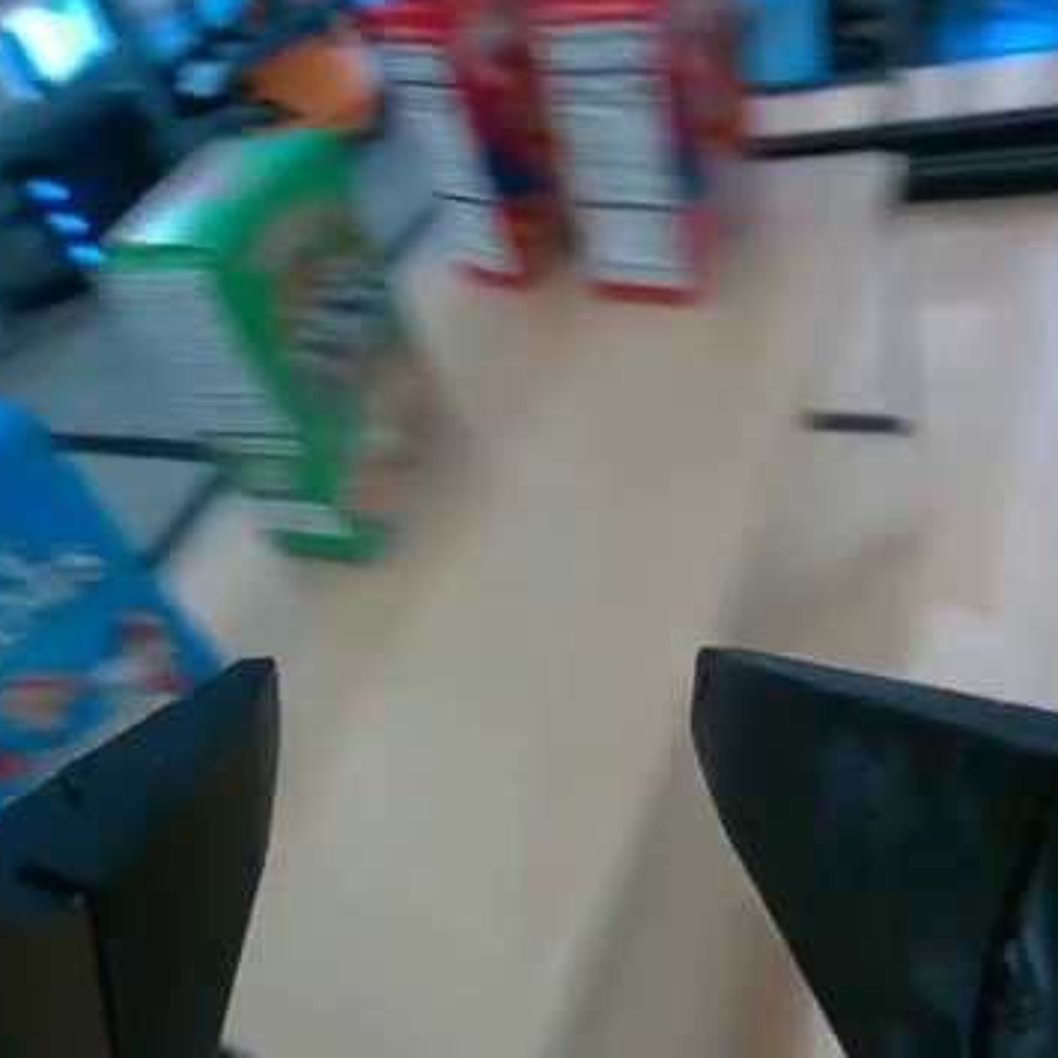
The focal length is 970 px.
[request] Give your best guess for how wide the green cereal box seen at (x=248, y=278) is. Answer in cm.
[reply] Looks like 7.9 centimeters.
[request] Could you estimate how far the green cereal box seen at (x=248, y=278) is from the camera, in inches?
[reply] The camera is 10.6 inches from the green cereal box seen at (x=248, y=278).
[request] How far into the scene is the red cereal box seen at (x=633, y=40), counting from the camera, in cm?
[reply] 30.2 centimeters from the camera.
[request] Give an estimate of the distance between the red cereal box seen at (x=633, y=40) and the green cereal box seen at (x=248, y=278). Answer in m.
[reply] Somewhere around 0.147 meters.
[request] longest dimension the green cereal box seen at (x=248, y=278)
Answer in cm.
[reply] Looks like 12.5 centimeters.
